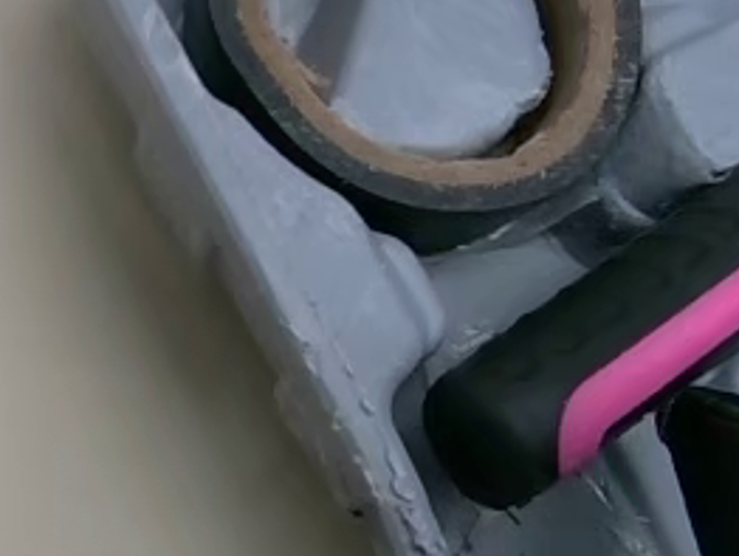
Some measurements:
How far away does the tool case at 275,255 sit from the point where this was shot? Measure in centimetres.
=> 8.7 cm
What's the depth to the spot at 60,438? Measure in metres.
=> 0.098 m
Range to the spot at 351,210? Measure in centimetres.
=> 9.5 cm
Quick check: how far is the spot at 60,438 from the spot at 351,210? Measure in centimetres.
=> 3.3 cm
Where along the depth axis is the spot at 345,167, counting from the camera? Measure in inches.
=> 3.8 in
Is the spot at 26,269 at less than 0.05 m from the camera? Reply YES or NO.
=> NO
